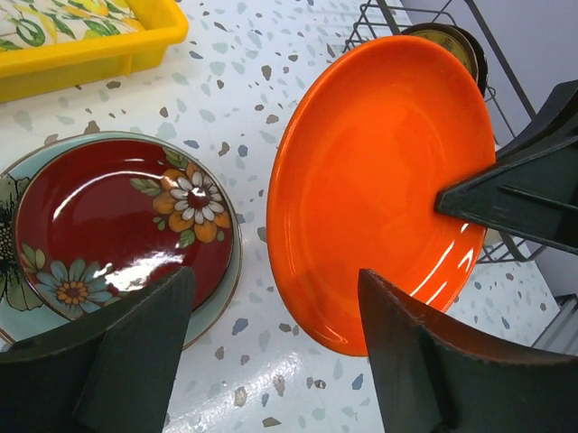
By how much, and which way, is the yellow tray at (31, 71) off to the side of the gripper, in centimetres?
18.7 cm to the left
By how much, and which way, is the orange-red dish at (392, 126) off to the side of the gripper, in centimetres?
5.7 cm to the right
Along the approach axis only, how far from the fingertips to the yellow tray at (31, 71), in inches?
6.9 in
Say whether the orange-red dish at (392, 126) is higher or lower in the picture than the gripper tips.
higher
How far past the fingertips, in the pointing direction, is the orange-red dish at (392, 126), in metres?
0.070 m
